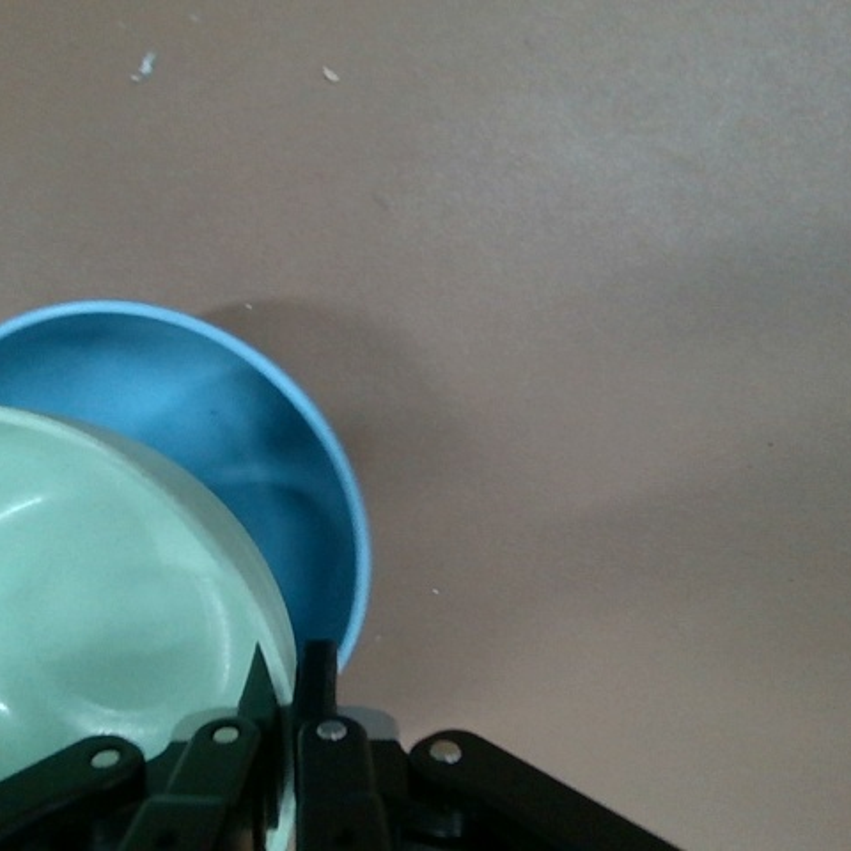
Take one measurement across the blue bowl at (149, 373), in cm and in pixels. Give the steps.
Real size: about 12.4 cm
Opposite edges: (3, 322), (369, 556)
Size in the image = sqrt((369 - 3)^2 + (556 - 322)^2) = 434 px
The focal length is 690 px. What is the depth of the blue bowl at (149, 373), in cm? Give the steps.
Distance from the camera = focal length * real size / size in the image = 690 * 12.4 / 434 = 19.7 cm
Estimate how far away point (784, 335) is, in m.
0.208
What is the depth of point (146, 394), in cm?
21.8
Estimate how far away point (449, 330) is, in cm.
21.7
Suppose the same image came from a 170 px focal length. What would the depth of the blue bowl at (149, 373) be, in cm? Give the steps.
Distance from the camera = focal length * real size / size in the image = 170 * 12.4 / 434 = 4.9 cm
